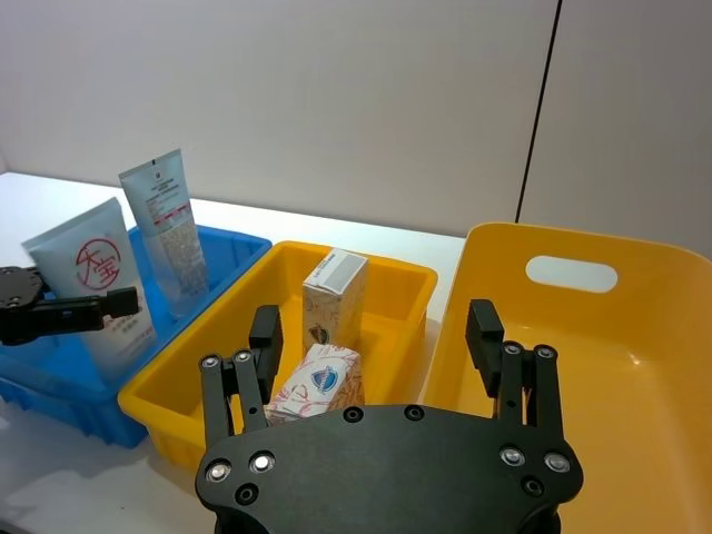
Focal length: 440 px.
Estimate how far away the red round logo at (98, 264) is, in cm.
31.7
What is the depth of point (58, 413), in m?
0.359
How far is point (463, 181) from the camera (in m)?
0.589
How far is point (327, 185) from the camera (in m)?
0.649
